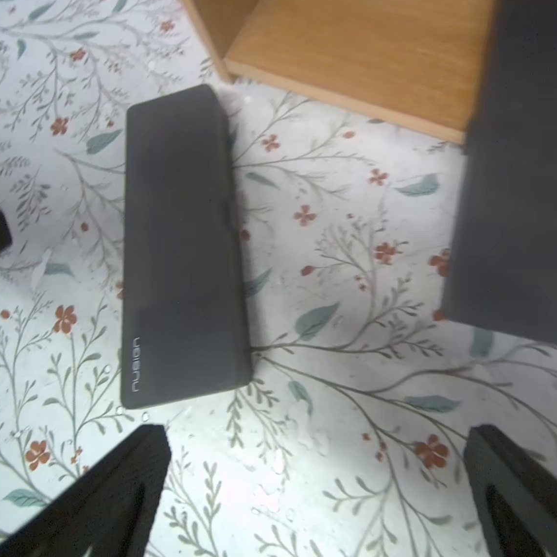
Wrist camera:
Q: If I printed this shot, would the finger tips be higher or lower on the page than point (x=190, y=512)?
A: higher
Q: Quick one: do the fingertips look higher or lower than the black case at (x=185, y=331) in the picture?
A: lower
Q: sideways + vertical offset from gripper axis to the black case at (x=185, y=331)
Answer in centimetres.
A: left 7.8; down 3.2
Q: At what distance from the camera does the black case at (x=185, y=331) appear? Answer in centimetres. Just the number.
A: 19.3
